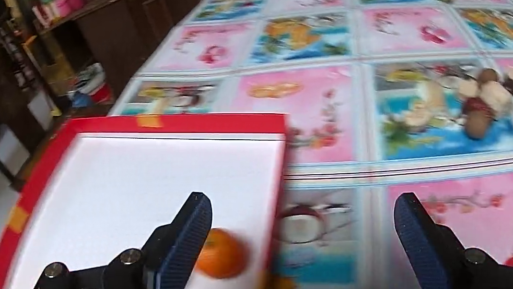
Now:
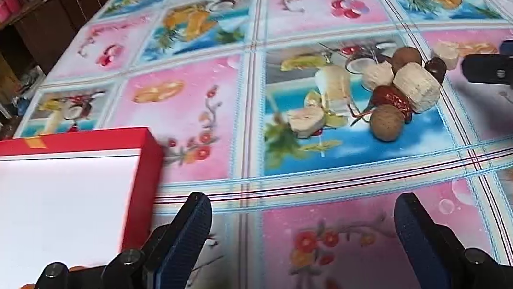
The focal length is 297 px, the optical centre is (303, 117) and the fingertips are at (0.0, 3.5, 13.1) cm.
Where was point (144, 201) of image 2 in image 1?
[282, 176]
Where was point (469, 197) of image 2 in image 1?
out of view
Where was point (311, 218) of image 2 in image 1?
[425, 192]
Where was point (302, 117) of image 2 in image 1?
[414, 117]
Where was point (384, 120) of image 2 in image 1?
[474, 123]
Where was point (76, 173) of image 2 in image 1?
[197, 152]
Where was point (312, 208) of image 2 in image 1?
[425, 185]
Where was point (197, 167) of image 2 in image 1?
[325, 152]
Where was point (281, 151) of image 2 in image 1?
[395, 142]
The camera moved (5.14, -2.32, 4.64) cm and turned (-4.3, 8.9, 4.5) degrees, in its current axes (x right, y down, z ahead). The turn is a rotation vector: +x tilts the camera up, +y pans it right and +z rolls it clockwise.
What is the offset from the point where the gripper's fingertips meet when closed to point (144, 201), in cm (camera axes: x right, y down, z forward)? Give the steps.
Same point in image 1: (282, 176)
Lens distortion: too large to triangulate
Estimated depth ≈ 15.4 cm
Right of the camera ≈ -9.5 cm
Down from the camera ≈ 5.0 cm
From the fingertips = (right, down, depth) − fingertips = (-9.5, 5.0, 15.4) − (0.0, 3.5, 13.1) = (-9.5, 1.5, 2.3) cm
Between the fingers? no
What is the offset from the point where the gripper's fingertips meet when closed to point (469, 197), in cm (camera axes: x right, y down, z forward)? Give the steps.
Same point in image 1: out of view, so can't triangulate
Estimated depth ≈ 14.6 cm
Right of the camera ≈ 9.5 cm
Down from the camera ≈ 4.6 cm
From the fingertips = (right, down, depth) − fingertips = (9.5, 4.6, 14.6) − (0.0, 3.5, 13.1) = (9.5, 1.1, 1.5) cm
Between the fingers? no
